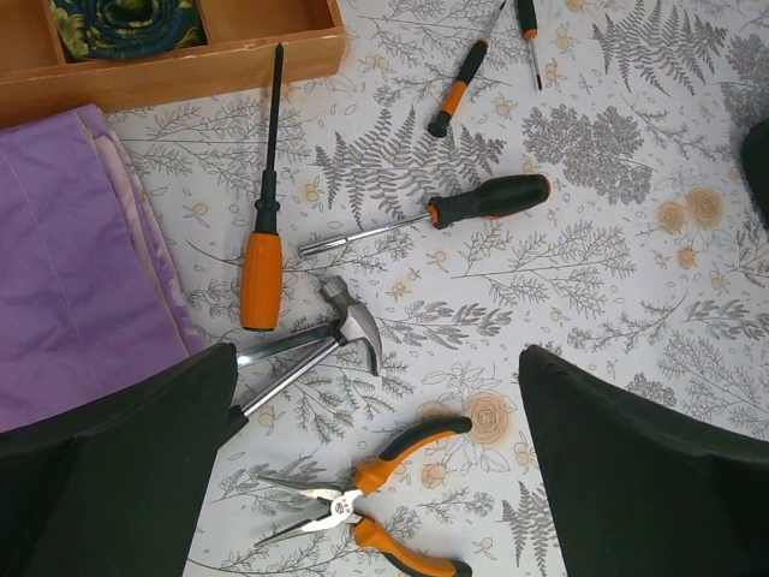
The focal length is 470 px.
the hammer ahead of fingertips along the tool axis	10.7 centimeters.
the wooden tray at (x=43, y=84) forward offset from the gripper tips along the gripper's pointing direction	18.4 centimeters.
the orange-handled screwdriver at (x=260, y=289) horizontal side vs hand	Left.
the black-handled screwdriver at (x=500, y=197) side relative to gripper (left/right)	Right.
sideways offset of the purple cloth at (x=87, y=325) from fingertips	17.3 centimeters to the left.
end effector lateral offset to the wooden tray	19.5 centimeters to the left.
the purple cloth at (x=87, y=325) ahead of fingertips along the tool axis	8.0 centimeters.
